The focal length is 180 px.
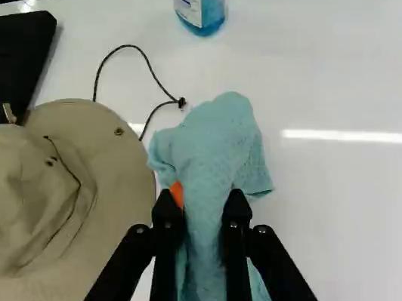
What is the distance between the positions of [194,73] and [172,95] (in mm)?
55

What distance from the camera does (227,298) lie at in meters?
0.087

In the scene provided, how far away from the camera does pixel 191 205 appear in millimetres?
105

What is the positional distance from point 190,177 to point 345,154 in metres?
0.249

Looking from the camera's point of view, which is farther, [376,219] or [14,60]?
[14,60]

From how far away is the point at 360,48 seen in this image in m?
0.299

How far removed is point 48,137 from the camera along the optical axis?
0.264 m

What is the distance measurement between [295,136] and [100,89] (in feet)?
1.088

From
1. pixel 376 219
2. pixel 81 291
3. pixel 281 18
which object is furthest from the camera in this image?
pixel 281 18

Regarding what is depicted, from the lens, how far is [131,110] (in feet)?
0.984

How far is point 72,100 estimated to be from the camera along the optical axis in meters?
0.312

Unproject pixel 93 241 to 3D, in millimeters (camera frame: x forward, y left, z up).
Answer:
(218, 132, -112)

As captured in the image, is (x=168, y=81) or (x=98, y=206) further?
(x=168, y=81)

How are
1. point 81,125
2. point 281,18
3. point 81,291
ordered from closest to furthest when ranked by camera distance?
1. point 81,291
2. point 81,125
3. point 281,18

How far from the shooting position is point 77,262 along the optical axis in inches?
8.19

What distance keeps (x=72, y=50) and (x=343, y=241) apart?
546 millimetres

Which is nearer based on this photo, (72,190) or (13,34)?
(72,190)

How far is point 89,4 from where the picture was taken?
390 millimetres

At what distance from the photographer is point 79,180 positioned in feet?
0.758

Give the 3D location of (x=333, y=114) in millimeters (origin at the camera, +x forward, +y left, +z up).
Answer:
(268, -195, 54)

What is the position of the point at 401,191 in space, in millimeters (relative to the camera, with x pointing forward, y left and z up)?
(227, -257, -53)

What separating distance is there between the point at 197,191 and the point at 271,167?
177mm

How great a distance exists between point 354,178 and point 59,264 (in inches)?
15.20
